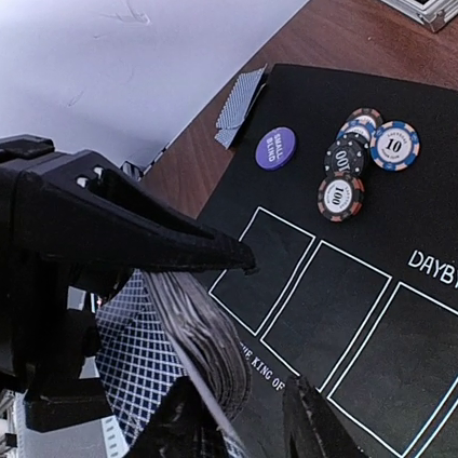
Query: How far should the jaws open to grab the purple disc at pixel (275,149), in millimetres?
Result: 47 millimetres
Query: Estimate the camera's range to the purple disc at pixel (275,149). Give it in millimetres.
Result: 356 millimetres
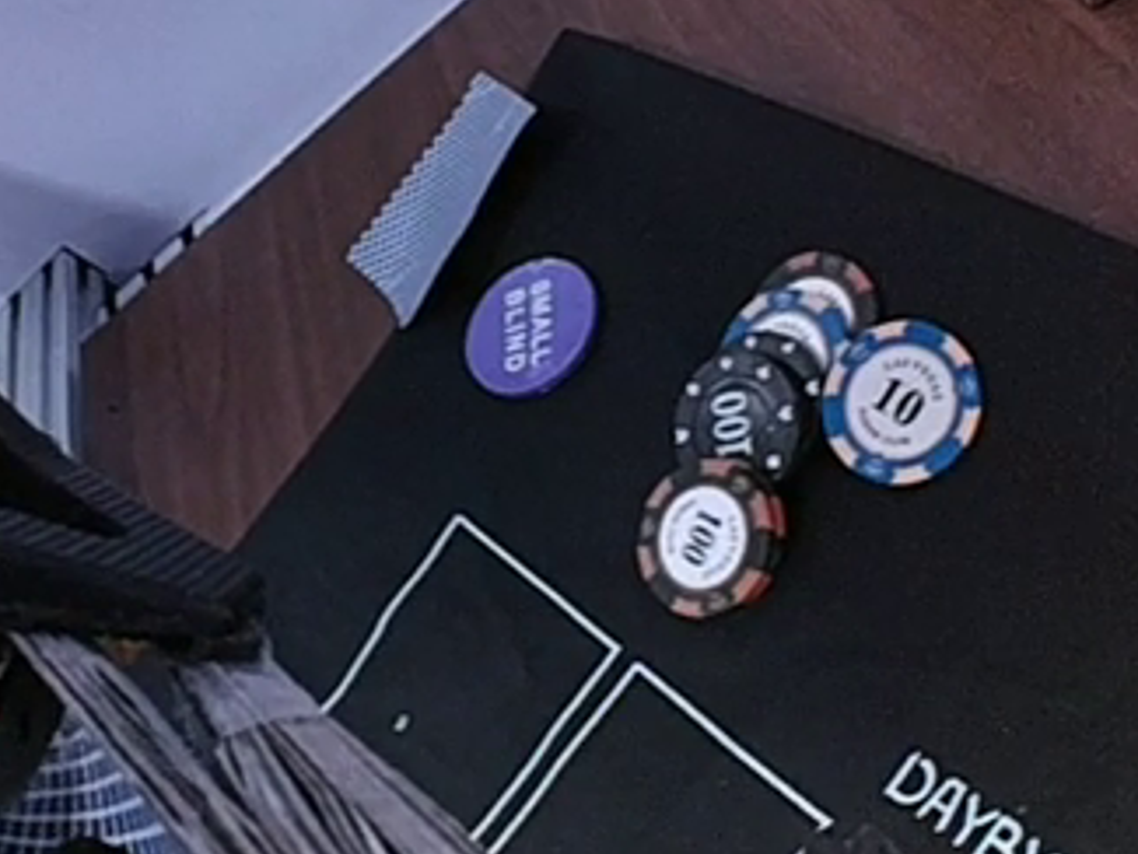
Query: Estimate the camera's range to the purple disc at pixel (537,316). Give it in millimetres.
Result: 365 millimetres
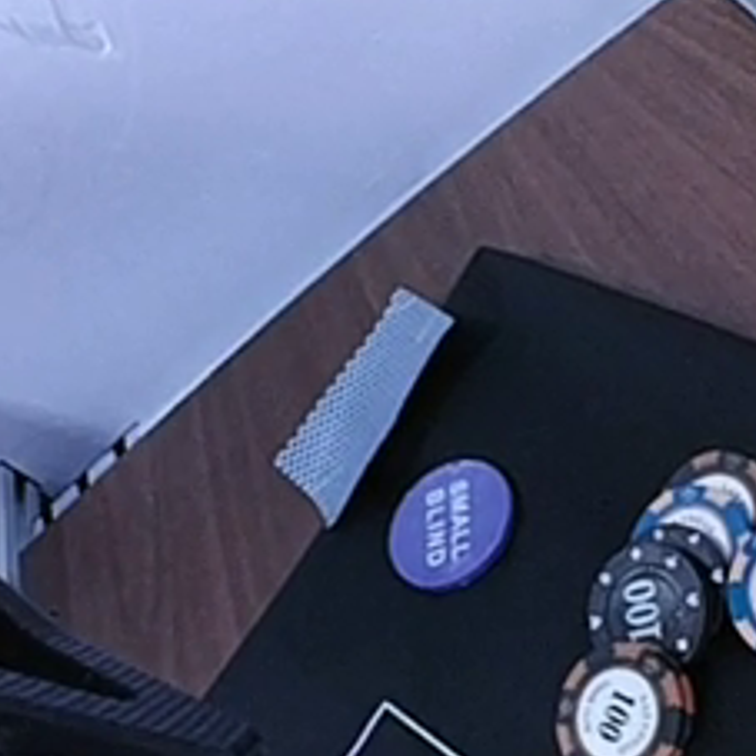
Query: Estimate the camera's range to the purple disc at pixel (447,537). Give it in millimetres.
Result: 367 millimetres
